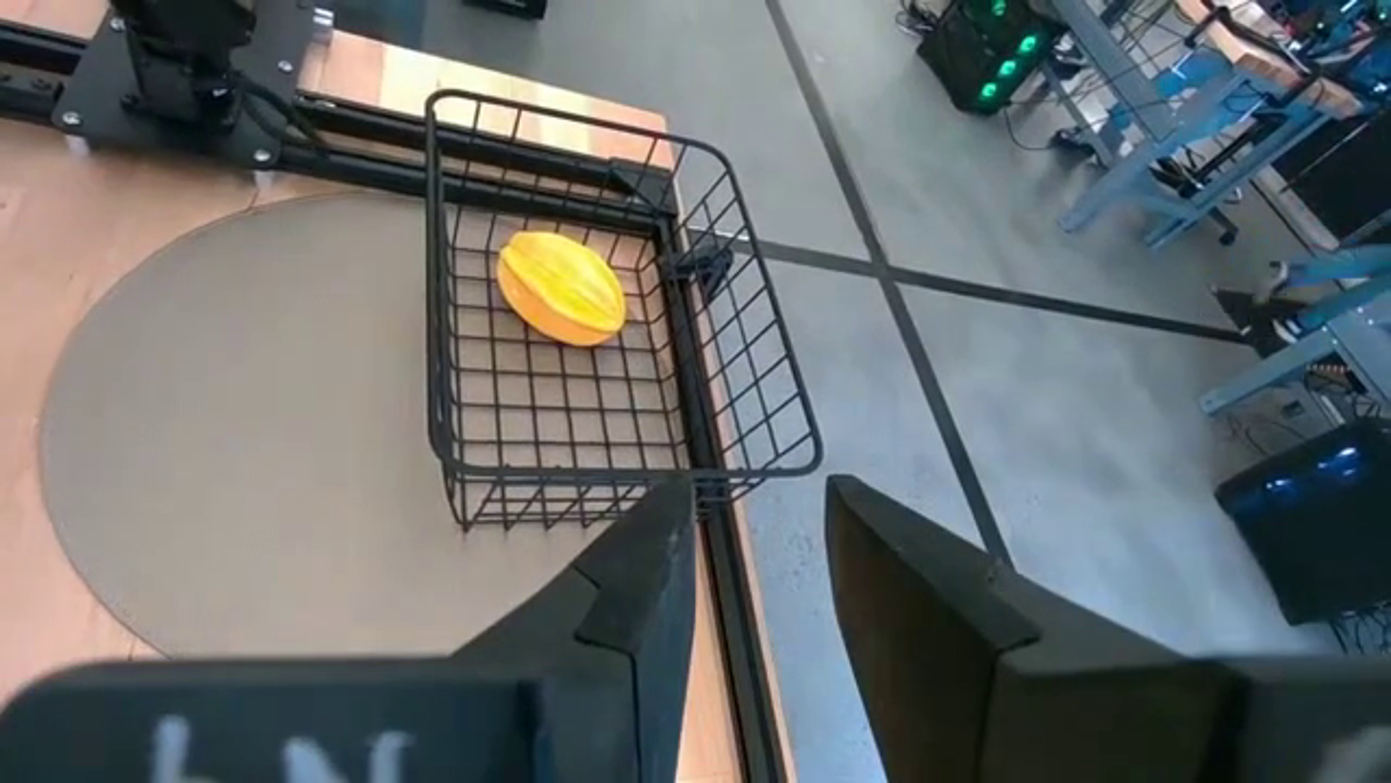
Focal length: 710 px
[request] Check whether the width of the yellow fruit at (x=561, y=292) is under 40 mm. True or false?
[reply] False.
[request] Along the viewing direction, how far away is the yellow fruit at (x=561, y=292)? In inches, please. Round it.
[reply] Around 20 in.
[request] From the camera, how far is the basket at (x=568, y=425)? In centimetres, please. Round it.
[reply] Around 50 cm.
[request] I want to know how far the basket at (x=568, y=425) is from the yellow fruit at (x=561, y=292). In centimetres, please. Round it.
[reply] Around 10 cm.
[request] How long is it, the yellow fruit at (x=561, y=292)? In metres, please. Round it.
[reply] Around 0.10 m.
